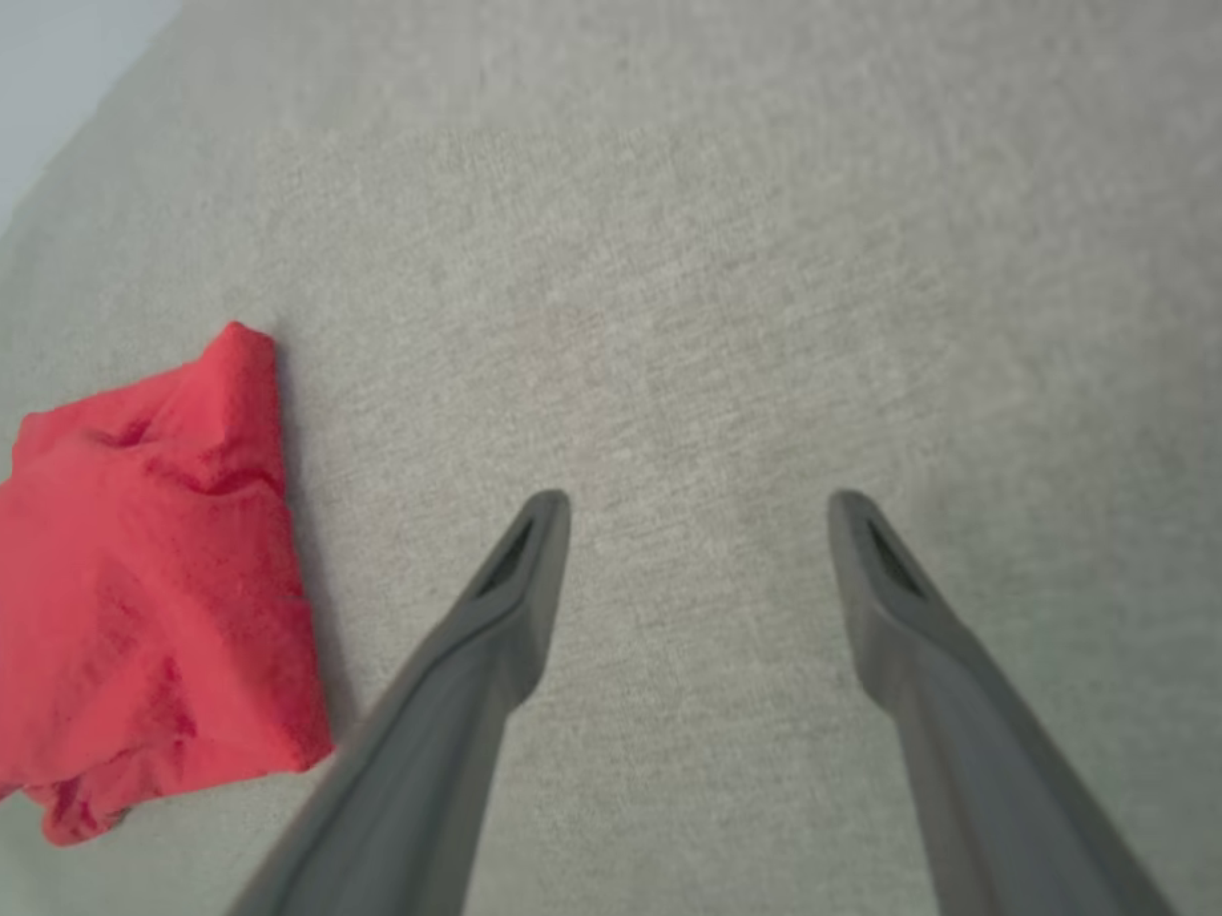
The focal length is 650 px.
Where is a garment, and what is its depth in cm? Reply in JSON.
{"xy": [116, 669], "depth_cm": 22.4}
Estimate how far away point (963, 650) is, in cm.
7.6
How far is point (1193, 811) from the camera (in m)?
0.119
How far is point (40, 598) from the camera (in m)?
0.235
